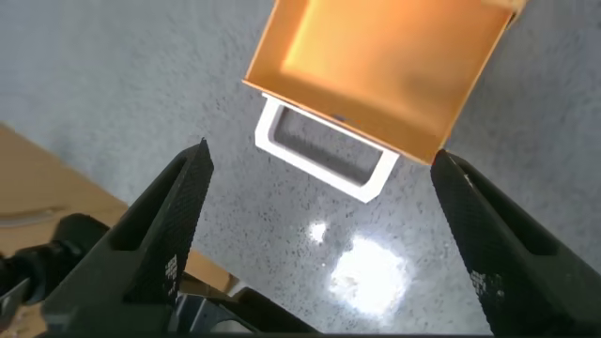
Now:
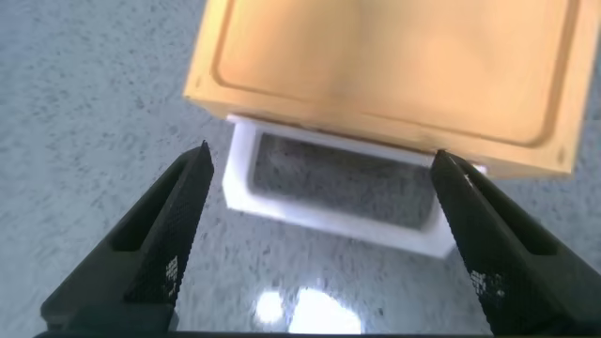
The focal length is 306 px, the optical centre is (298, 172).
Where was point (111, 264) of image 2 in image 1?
on the gripper
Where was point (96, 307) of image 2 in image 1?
on the gripper
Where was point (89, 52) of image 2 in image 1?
out of view
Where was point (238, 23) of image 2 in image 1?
out of view
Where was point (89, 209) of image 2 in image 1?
[218, 45]
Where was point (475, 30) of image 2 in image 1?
out of view
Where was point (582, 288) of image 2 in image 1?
on the gripper
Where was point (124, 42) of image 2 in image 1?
out of view
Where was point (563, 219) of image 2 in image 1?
[544, 83]
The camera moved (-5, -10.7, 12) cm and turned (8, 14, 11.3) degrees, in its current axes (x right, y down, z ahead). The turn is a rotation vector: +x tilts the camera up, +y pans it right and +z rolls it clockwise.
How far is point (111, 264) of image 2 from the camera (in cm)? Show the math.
Same point in image 1: it moves with the camera, so can't triangulate
Estimated depth ≈ 7.4 cm
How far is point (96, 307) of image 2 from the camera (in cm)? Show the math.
Same point in image 1: it moves with the camera, so can't triangulate
Estimated depth ≈ 6.5 cm
